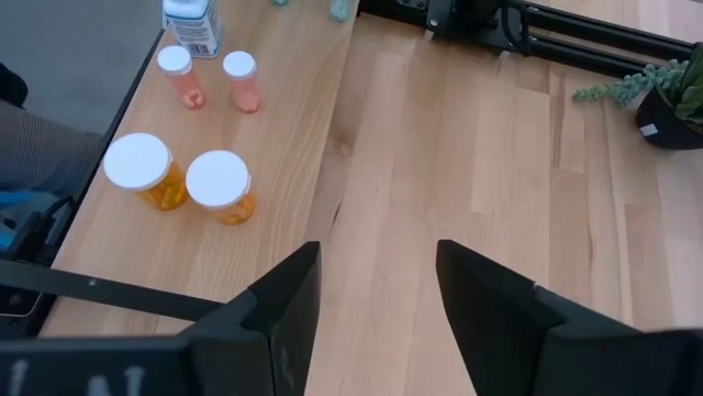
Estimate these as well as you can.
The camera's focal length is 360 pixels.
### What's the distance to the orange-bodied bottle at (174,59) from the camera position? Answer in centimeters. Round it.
About 30 centimeters.

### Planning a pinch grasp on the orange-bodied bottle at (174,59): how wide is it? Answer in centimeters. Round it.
About 2 centimeters, judging by the image.

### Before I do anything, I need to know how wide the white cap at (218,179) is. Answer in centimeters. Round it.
My estimate is 4 centimeters.

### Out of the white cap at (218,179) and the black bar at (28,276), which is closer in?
The black bar, by the look of it.

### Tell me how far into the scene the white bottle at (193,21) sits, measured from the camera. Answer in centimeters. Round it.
I'd say 32 centimeters.

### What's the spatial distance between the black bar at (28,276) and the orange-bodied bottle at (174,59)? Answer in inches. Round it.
roughly 8 inches

